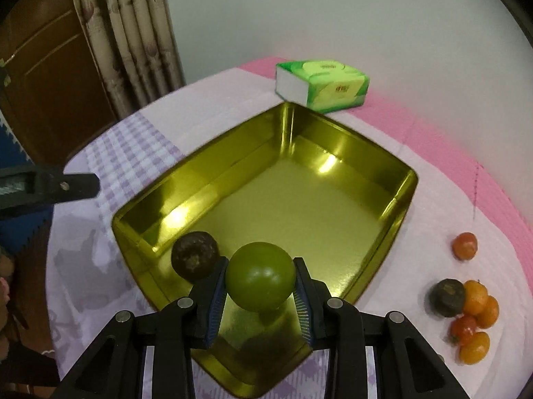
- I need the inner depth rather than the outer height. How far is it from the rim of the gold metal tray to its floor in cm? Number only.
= 4.3
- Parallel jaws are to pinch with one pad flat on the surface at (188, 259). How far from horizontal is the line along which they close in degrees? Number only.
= 65
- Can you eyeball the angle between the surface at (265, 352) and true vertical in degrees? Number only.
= 88
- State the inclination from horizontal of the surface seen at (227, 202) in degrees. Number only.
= 0
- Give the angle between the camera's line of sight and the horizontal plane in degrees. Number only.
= 54
